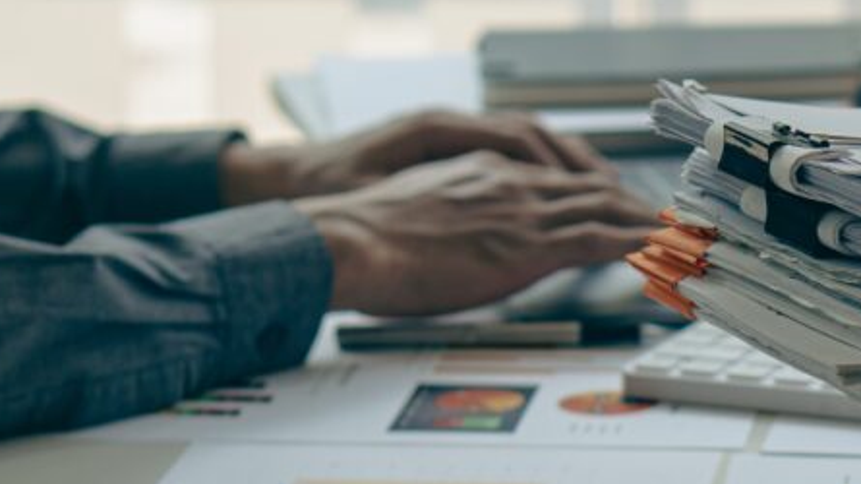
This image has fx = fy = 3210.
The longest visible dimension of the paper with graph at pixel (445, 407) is 0.237m.
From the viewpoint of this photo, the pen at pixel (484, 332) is 1.225m away.
